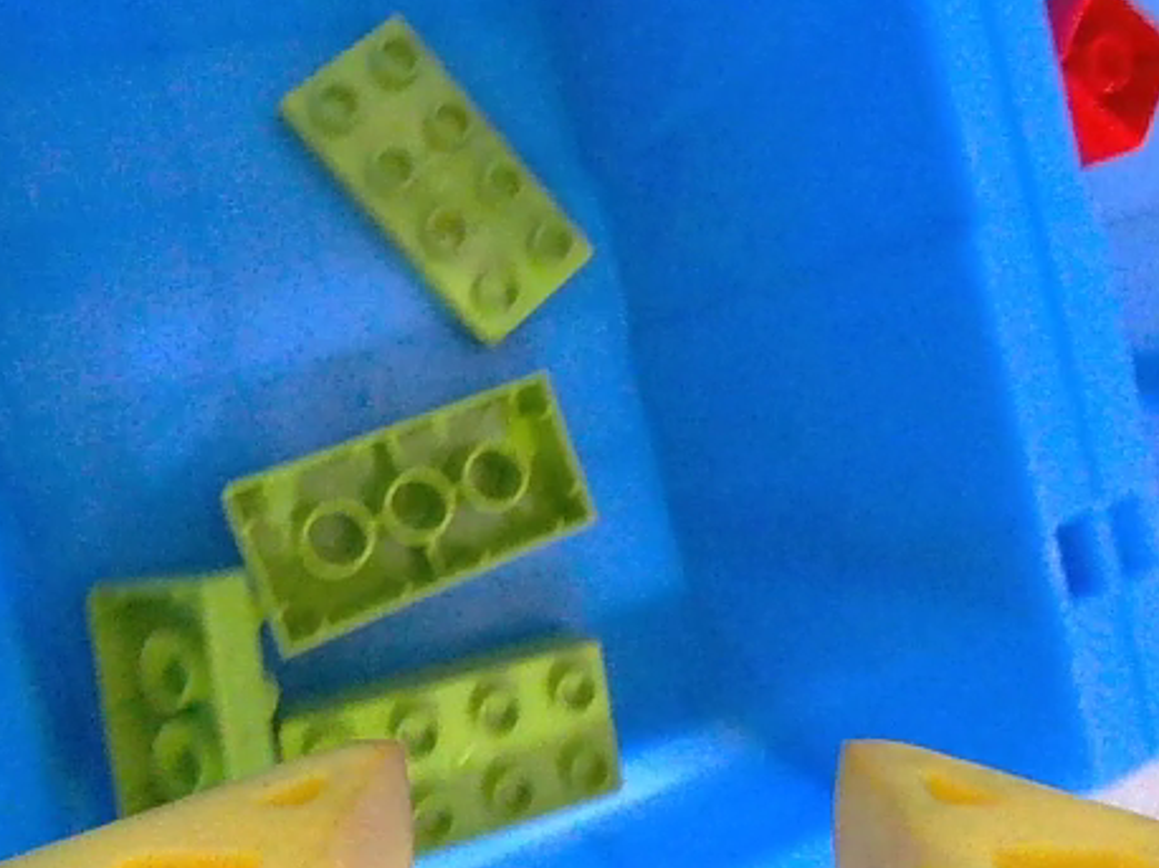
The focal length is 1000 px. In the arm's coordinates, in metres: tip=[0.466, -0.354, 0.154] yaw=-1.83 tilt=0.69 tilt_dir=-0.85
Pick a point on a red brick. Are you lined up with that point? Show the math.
Red brick: at (1112, 62)
Going straight down, the gripper lands at: (373, 649)
Gap right in the image ~ 0.162 m
Gap up in the image ~ 0.133 m
Image right, in the arm's axes = (cos(yaw), sin(yaw)) = (cos(-1.83), sin(-1.83)) = (-0.256, -0.967)
Image up, in the arm's axes = (-sin(yaw), cos(yaw)) = (0.967, -0.256)
Move = gap right * image right + gap up * image up = 0.162 * (-0.256, -0.967) + 0.133 * (0.967, -0.256) = (0.087, -0.191) m
Target = tip + move = (0.466, -0.354) + (0.087, -0.191) = (0.553, -0.545) m
Distance to move = sqrt(0.087**2 + (-0.191)**2) = 0.210 m
Lined up (within 0.02 m)? 0.210 >= 0.02, so no
